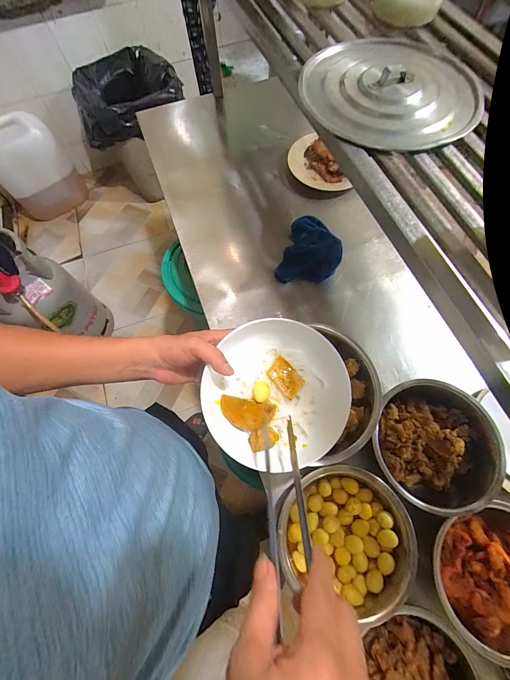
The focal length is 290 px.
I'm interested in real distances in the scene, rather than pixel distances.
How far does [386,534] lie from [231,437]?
277 millimetres

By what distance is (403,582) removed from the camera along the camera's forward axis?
15.81 inches

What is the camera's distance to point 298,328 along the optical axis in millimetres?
416

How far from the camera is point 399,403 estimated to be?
21.28 inches

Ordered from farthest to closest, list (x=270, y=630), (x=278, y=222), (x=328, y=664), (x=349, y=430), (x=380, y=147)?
(x=278, y=222)
(x=349, y=430)
(x=380, y=147)
(x=270, y=630)
(x=328, y=664)

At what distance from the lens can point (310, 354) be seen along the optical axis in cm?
43.0

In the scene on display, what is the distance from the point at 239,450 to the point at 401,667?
36.8 centimetres

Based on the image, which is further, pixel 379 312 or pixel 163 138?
pixel 163 138

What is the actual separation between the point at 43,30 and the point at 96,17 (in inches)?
9.33

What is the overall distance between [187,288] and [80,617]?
821 mm

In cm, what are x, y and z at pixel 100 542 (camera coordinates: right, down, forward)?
(-10.5, 13.7, 20.0)

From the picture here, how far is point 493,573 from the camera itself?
0.444 m

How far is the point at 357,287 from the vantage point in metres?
0.663

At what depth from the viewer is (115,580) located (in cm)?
19.3

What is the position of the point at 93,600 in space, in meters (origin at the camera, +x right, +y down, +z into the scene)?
(-0.096, 0.155, 0.176)

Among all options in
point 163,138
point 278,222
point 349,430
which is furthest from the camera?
point 163,138

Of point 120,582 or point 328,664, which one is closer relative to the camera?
point 328,664

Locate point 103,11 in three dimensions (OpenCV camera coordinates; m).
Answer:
(-0.644, -1.398, 1.256)

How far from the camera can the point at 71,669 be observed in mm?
152

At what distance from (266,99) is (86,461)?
1.018 metres

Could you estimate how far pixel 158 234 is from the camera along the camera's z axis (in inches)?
66.34

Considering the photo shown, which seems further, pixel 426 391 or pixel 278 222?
pixel 278 222

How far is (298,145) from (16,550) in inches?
36.81
